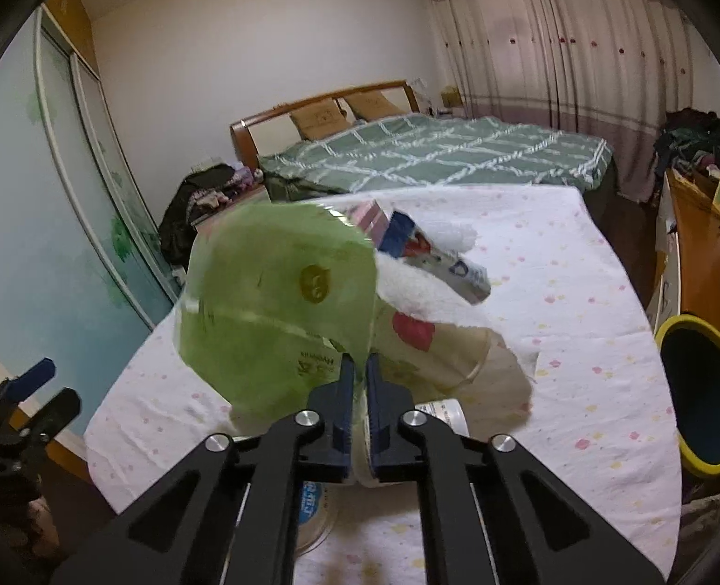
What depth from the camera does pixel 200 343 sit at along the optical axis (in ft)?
0.509

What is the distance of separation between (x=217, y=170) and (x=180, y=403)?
1.957m

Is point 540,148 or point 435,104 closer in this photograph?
point 540,148

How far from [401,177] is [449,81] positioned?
105.04 inches

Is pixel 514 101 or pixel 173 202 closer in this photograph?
pixel 173 202

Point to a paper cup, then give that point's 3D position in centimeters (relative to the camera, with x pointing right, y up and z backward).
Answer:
(435, 351), at (4.3, -3.3, -15.5)

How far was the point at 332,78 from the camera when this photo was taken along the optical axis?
208.1 cm

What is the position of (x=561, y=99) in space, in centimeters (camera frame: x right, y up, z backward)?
(190.0, 181.2, -171.7)

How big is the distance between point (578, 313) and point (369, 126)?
2.274 meters

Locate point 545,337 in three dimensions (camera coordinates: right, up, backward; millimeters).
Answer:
(162, -39, -210)

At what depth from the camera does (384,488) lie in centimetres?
15.5

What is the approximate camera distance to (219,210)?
5.627ft

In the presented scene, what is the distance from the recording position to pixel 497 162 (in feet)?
3.423

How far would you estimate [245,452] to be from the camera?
66mm

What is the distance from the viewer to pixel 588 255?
10.46 inches

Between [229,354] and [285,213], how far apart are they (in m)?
0.085

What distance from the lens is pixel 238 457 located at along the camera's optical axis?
2.52 inches

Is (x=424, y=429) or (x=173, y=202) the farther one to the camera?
(x=173, y=202)

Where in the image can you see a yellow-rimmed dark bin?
(696,388)

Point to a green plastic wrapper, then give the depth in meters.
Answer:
(277, 304), 0.134 meters
